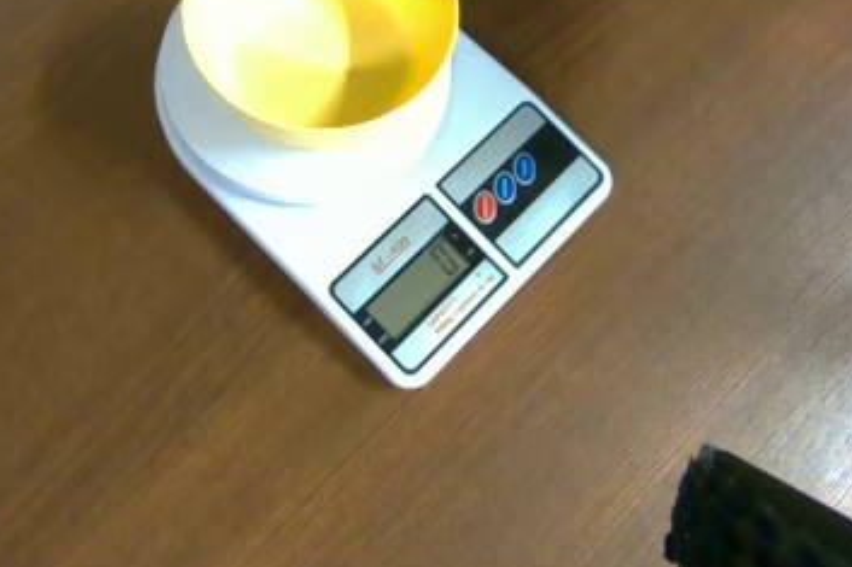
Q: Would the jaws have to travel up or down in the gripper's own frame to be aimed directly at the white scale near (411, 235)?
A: Down.
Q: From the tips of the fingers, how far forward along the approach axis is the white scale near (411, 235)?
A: About 25.9 cm.
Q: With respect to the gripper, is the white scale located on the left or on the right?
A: Right.
